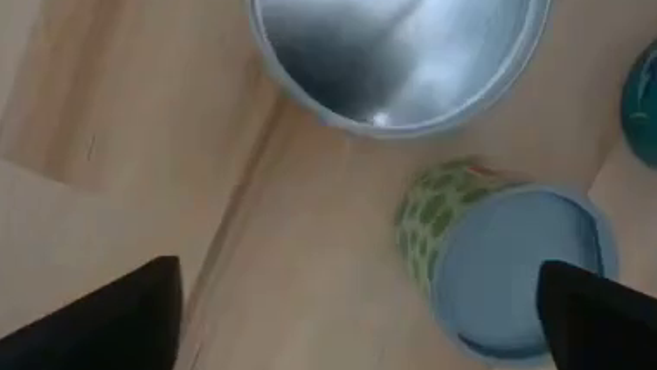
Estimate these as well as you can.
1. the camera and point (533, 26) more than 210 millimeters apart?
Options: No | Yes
No
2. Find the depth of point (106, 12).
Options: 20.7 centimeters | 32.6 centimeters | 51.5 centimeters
20.7 centimeters
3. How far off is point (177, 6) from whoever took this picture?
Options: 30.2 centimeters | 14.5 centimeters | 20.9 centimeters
20.9 centimeters
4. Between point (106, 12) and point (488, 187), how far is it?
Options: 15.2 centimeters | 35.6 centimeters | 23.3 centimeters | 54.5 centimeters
15.2 centimeters
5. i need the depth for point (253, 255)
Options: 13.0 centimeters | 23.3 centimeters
23.3 centimeters
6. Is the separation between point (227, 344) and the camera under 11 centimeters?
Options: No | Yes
No
